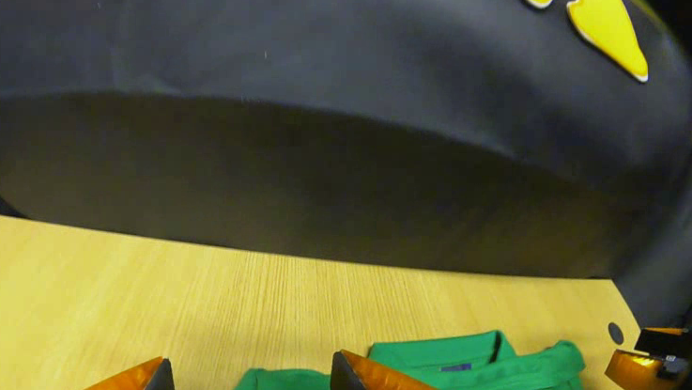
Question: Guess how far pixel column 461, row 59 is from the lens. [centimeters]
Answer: 18.4 cm or so.

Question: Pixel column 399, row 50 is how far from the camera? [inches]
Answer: It's about 7.0 in away.

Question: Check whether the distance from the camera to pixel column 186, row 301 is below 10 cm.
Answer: Nope.

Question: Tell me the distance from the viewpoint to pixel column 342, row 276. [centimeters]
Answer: It's roughly 29.4 cm from the lens.

